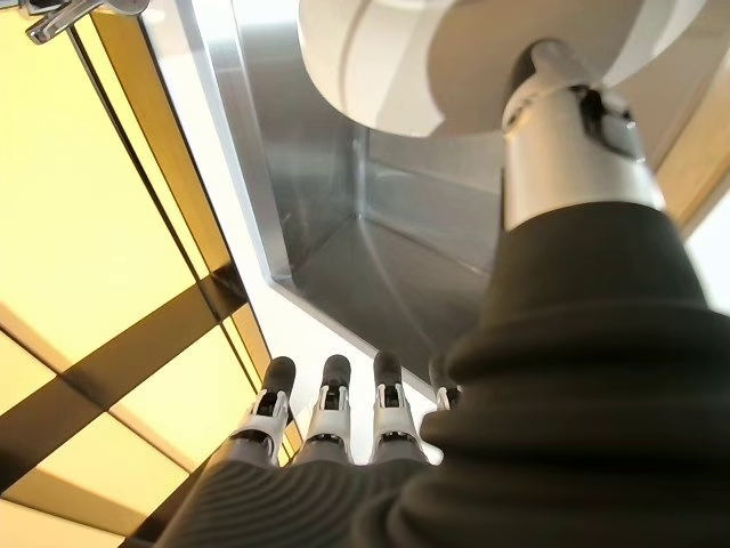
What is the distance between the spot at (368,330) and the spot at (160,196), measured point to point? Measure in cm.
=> Roughly 36.4 centimeters.
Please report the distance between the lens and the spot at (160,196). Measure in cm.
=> Roughly 51.5 centimeters.
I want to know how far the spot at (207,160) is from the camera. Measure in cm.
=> Roughly 47.0 centimeters.
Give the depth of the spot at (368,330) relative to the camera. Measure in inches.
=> Roughly 20.8 inches.
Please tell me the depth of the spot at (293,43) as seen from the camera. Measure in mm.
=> Roughly 389 millimeters.
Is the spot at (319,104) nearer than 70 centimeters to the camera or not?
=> Yes.
